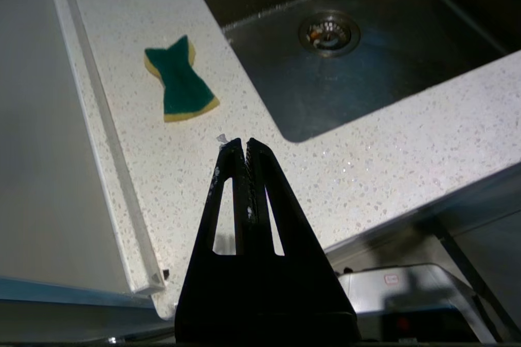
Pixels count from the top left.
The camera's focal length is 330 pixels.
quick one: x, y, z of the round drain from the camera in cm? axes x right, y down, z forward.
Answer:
(22.9, -26.4, 65.0)
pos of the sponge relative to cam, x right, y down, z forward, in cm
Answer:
(-2.5, -7.2, 34.9)
